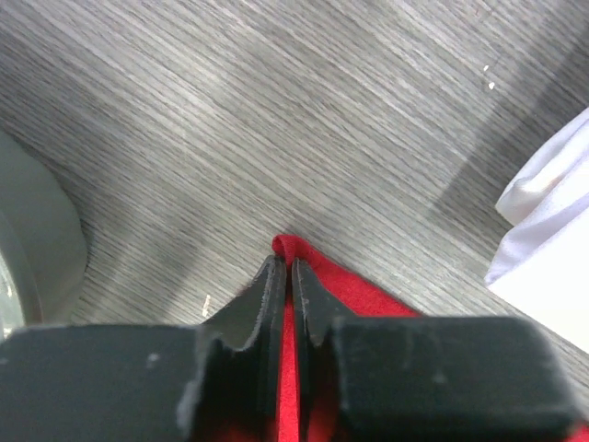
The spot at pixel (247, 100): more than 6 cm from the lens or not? Yes.
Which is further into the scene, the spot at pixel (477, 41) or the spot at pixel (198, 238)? spot at pixel (198, 238)
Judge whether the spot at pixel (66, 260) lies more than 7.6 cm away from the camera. Yes.
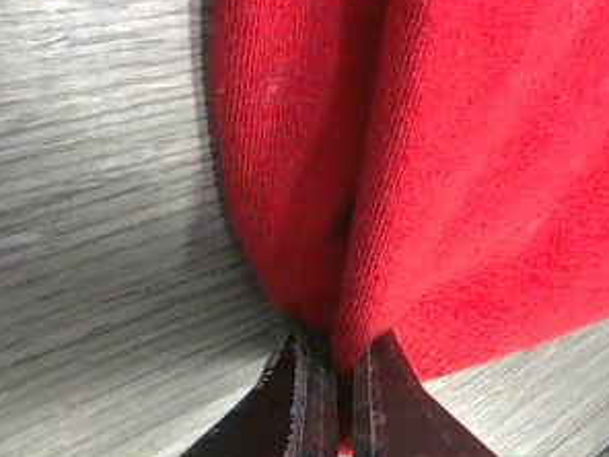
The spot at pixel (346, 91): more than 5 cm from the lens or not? Yes.
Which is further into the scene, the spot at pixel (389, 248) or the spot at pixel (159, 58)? spot at pixel (389, 248)
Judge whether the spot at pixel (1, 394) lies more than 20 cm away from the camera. No.
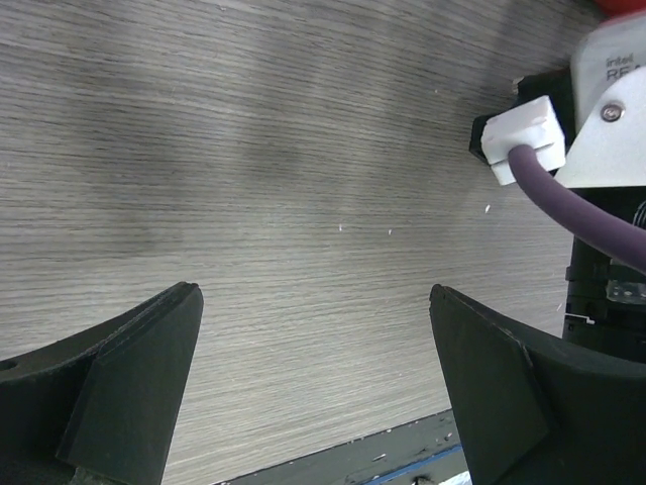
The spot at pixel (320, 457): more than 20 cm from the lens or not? Yes.
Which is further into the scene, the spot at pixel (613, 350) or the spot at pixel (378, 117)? spot at pixel (378, 117)
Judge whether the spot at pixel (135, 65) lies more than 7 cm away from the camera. Yes.
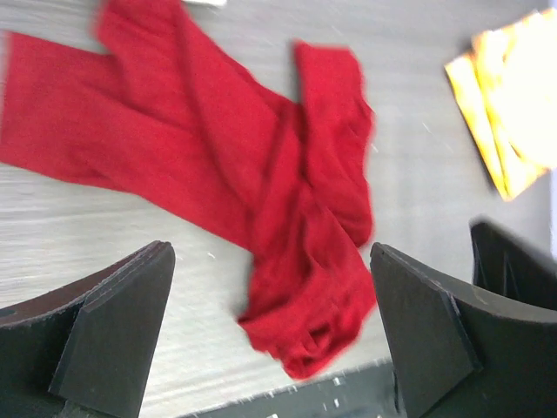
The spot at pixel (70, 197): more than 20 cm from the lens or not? Yes.
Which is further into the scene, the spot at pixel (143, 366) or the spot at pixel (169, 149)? spot at pixel (169, 149)
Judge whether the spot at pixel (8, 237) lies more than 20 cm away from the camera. Yes.
